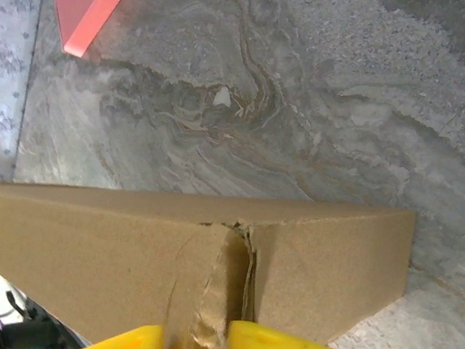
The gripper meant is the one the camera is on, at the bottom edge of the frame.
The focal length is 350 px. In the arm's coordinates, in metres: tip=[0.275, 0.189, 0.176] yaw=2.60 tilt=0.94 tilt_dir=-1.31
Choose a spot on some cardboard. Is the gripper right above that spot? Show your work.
Cardboard: at (116, 261)
Spot straight below the gripper: (202, 340)
Gap right in the image ≈ -0.040 m
Gap up in the image ≈ 0.022 m
Image right, in the arm's axes = (cos(yaw), sin(yaw)) = (cos(2.60), sin(2.60)) = (-0.857, 0.516)
Image up, in the arm's axes = (-sin(yaw), cos(yaw)) = (-0.516, -0.857)
Move = gap right × image right + gap up × image up = -0.040 × (-0.857, 0.516) + 0.022 × (-0.516, -0.857) = (0.023, -0.039) m
Target = tip + move = (0.275, 0.189) + (0.023, -0.039) = (0.298, 0.150) m
Length of the move = √(0.023² + (-0.039)²) = 0.045 m
Lined up (within 0.02 m)? 0.045 ≥ 0.02, so no
